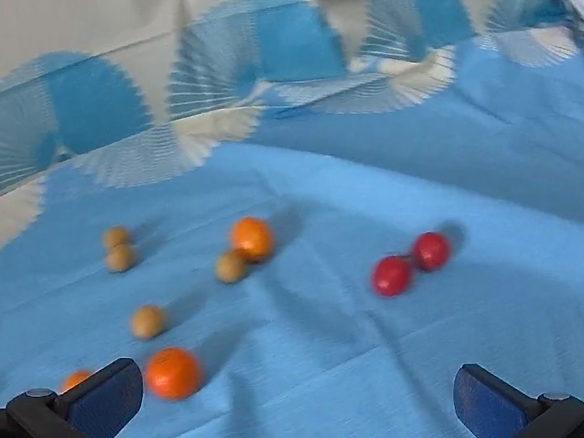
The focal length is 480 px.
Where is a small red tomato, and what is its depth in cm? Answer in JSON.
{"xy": [391, 278], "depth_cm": 36.4}
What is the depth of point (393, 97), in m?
0.61
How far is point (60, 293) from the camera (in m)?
0.43
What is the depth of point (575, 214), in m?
0.41
